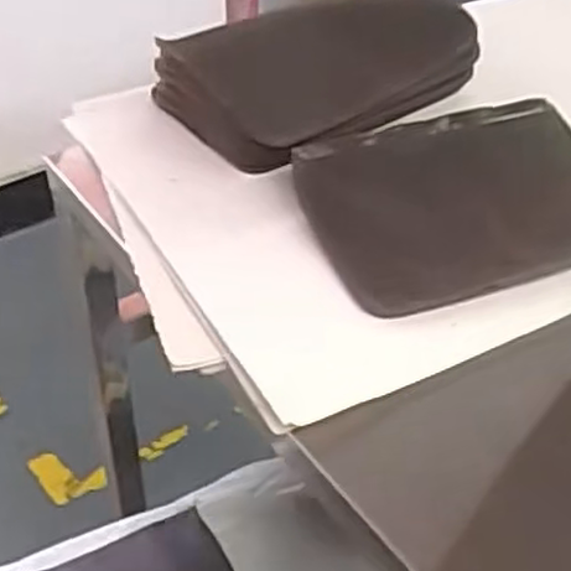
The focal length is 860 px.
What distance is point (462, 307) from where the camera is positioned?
519 mm

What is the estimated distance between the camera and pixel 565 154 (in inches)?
24.83

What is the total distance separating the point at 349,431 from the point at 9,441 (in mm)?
1060

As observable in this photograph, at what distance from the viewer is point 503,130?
63.3cm

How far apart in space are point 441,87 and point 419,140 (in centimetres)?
9.2

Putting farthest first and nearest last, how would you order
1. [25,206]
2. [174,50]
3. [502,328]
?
1. [25,206]
2. [174,50]
3. [502,328]

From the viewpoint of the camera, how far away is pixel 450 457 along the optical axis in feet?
1.472

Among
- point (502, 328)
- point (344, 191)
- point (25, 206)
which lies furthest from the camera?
point (25, 206)

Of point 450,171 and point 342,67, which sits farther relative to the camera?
point 342,67

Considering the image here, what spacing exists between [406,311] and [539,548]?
160 millimetres

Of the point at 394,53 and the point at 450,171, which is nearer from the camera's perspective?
the point at 450,171

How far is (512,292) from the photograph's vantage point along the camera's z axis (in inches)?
20.87

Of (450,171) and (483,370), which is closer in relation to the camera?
(483,370)

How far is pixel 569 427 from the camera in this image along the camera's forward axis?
462 mm

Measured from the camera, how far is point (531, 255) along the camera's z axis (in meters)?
0.549

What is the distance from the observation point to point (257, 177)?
0.614m

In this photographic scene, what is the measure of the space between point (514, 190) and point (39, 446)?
0.997m

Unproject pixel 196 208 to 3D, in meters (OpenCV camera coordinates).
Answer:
(-0.061, -0.053, 0.588)

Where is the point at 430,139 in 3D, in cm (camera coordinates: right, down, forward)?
(10.2, -10.3, 61.2)

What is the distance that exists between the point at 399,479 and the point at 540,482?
0.234ft

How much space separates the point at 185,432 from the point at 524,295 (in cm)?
92.9

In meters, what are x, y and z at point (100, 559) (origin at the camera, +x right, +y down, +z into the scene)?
(-0.107, 0.159, 0.494)

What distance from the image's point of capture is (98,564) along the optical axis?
19.28 inches
